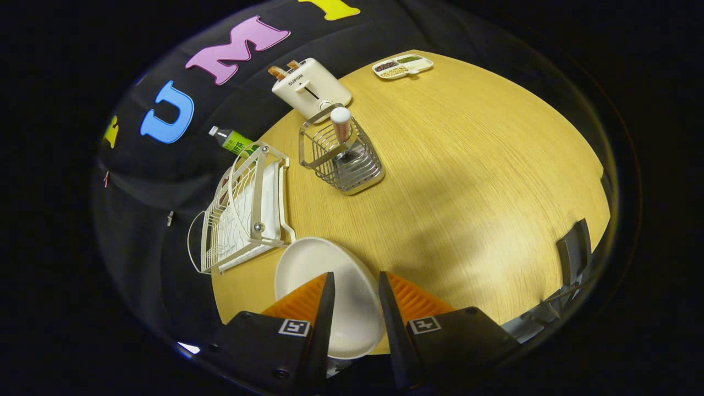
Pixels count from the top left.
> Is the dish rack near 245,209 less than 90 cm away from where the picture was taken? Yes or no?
yes
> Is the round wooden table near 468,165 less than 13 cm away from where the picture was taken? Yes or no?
no
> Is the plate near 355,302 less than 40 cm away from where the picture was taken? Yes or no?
yes
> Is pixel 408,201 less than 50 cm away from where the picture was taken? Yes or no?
yes
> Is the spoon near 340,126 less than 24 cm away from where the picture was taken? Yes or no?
yes
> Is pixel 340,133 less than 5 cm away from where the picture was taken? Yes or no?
no
